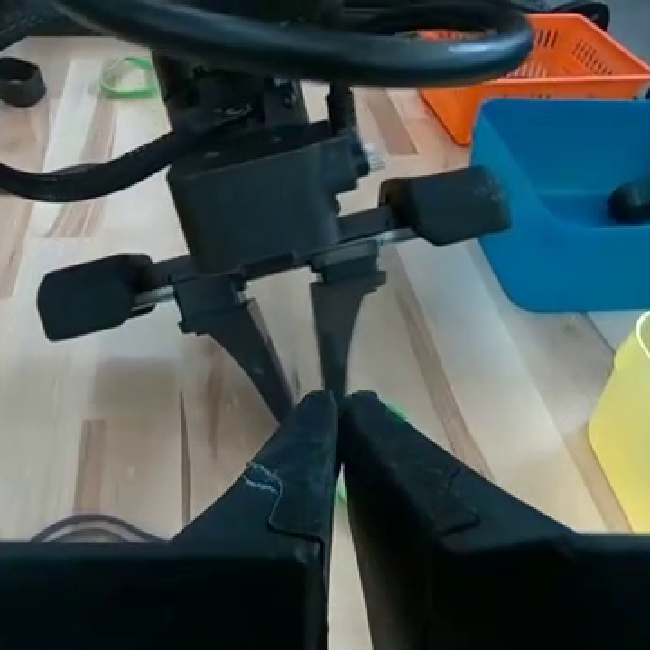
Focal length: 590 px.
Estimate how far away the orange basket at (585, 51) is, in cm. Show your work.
Real size ~ 15.3 cm
Edges: (427, 100), (621, 45)
Size in the image = sqrt((621 - 427)**2 + (100 - 45)**2) = 202 px
Distance = focal length * real size / size in the image = 590 * 15.3 / 202 = 44.7 cm
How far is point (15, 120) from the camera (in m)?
0.425
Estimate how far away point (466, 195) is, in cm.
23.6
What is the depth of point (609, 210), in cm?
39.5
